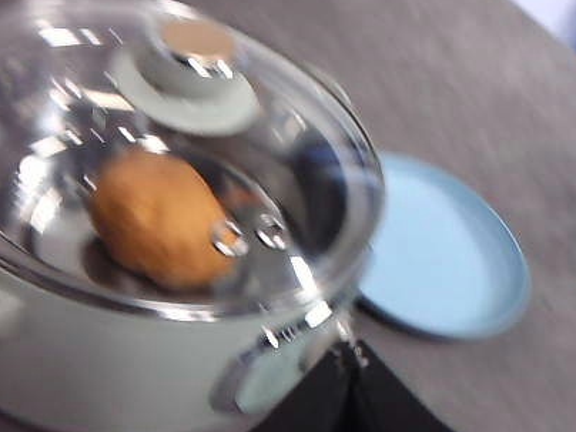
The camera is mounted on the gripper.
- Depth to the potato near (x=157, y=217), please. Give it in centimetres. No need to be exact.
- 35 centimetres
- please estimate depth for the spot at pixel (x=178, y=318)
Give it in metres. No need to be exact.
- 0.27 metres
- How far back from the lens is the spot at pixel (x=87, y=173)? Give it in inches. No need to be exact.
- 17 inches
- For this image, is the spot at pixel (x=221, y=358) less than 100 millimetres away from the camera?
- No
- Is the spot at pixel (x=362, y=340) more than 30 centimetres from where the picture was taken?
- Yes
